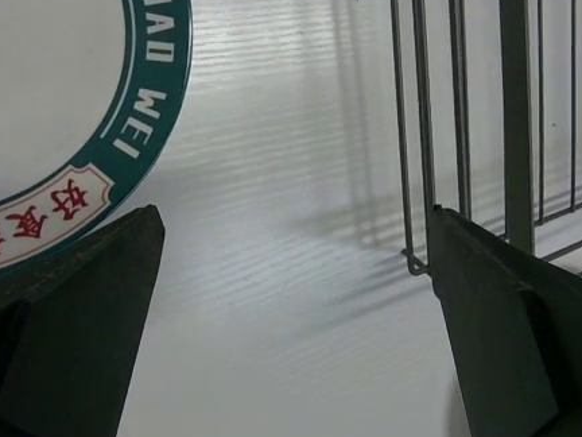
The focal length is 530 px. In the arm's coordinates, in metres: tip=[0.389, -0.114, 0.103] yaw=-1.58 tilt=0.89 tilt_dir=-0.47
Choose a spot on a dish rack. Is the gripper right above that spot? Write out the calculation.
Dish rack: pixel (551, 119)
Going straight down, the gripper lands at: (198, 178)
Error right in the image ≈ 0.226 m
Error up in the image ≈ 0.020 m
Image right, in the arm's axes = (cos(yaw), sin(yaw)) = (cos(-1.58), sin(-1.58)) = (-0.009, -1.000)
Image up, in the arm's axes = (-sin(yaw), cos(yaw)) = (1.000, -0.009)
Move = error right × image right + error up × image up = 0.226 × (-0.009, -1.000) + 0.020 × (1.000, -0.009) = (0.018, -0.226) m
New position = tip + move = (0.389, -0.114) + (0.018, -0.226) = (0.407, -0.340) m
Length of the move = √(0.018² + (-0.226)²) = 0.227 m
Lined up (within 0.02 m)? 0.227 ≥ 0.02, so no
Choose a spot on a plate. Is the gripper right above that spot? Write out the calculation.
Plate: pixel (37, 6)
Going straight down, the gripper lands at: (198, 178)
Error right in the image ≈ -0.059 m
Error up in the image ≈ 0.068 m
Image right, in the arm's axes = (cos(yaw), sin(yaw)) = (cos(-1.58), sin(-1.58)) = (-0.009, -1.000)
Image up, in the arm's axes = (-sin(yaw), cos(yaw)) = (1.000, -0.009)
Move = error right × image right + error up × image up = -0.059 × (-0.009, -1.000) + 0.068 × (1.000, -0.009) = (0.069, 0.058) m
New position = tip + move = (0.389, -0.114) + (0.069, 0.058) = (0.458, -0.056) m
Length of the move = √(0.069² + 0.058²) = 0.090 m
Lined up (within 0.02 m)? 0.090 ≥ 0.02, so no
